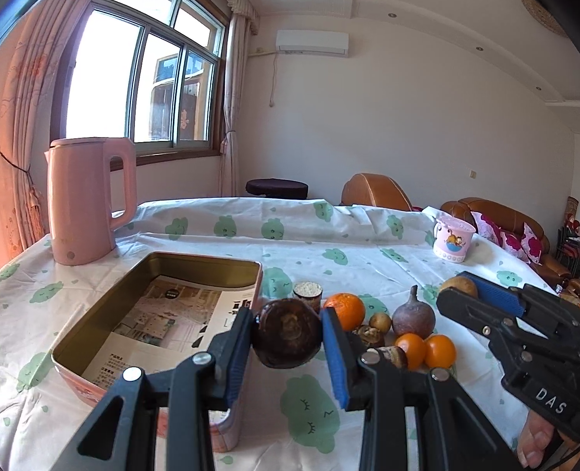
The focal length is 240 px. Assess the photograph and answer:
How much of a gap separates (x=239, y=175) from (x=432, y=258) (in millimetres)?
2256

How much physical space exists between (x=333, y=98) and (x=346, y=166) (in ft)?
2.588

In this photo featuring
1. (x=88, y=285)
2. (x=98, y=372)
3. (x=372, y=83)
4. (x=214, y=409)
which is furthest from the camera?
(x=372, y=83)

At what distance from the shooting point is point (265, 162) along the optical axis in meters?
2.571

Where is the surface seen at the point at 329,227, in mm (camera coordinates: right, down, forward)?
(82, -17, 487)

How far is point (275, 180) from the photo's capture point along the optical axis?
241.3 cm

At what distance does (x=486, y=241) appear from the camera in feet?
1.479

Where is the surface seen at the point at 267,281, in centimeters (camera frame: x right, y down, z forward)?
(-3.0, 6.3, 31.6)

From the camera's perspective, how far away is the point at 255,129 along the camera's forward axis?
246.3 centimetres

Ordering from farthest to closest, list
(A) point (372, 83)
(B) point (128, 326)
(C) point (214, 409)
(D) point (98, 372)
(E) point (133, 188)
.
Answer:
(A) point (372, 83) > (E) point (133, 188) > (B) point (128, 326) > (D) point (98, 372) > (C) point (214, 409)

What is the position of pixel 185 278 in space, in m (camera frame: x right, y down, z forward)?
(-0.136, 0.055, 0.285)

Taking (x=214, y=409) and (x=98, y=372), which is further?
(x=98, y=372)

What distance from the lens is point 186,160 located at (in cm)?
174.4

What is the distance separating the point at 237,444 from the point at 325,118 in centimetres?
267.5

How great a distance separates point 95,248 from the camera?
0.310 meters

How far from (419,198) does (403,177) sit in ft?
1.062

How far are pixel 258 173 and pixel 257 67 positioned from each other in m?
1.303

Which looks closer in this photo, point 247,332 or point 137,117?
point 247,332

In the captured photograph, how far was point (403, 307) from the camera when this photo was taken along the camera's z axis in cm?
22.1

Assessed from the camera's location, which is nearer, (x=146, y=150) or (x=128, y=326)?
(x=128, y=326)

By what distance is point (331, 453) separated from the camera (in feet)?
0.353

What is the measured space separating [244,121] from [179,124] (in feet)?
3.207

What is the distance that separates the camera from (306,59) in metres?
2.126
